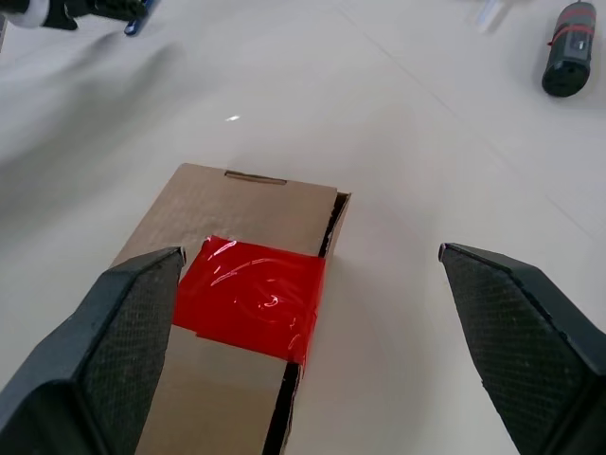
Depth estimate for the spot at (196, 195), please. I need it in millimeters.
The depth is 179 mm.
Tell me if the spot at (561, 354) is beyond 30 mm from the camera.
Yes.
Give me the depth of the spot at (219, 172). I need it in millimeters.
Maybe 190 mm.
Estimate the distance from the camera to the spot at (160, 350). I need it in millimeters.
85 mm, roughly.
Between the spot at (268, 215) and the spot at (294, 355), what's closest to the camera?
It's the spot at (294, 355).
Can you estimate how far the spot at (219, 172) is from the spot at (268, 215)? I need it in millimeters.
The distance is about 41 mm.
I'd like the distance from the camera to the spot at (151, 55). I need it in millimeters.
Roughly 394 mm.
